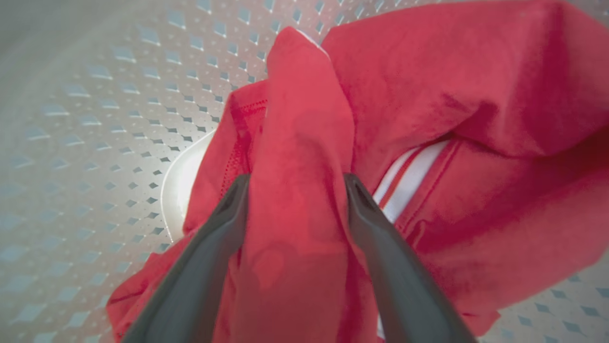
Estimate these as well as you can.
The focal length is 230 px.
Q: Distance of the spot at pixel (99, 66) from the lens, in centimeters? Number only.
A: 8.7
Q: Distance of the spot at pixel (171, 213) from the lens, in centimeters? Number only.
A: 18.0
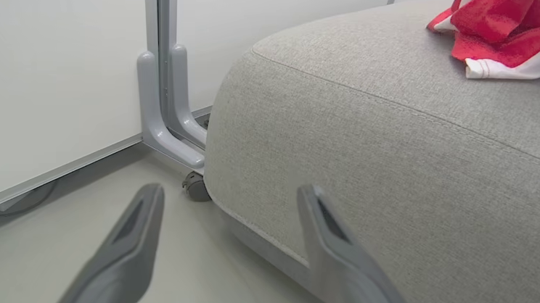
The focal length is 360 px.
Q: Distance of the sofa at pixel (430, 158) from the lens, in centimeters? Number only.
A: 31.0
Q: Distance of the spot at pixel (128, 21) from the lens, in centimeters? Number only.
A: 58.1
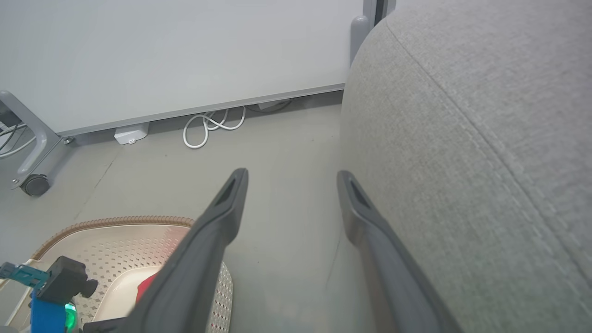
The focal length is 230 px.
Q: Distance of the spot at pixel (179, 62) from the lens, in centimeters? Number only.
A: 54.8
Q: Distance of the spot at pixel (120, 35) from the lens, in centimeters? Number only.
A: 49.0
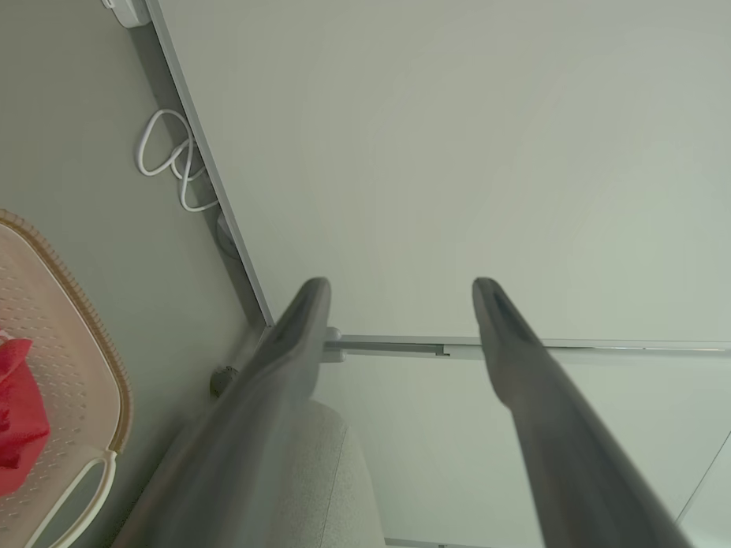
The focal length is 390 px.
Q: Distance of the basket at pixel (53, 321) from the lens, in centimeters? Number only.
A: 41.9
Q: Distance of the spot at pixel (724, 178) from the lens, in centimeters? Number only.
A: 55.9
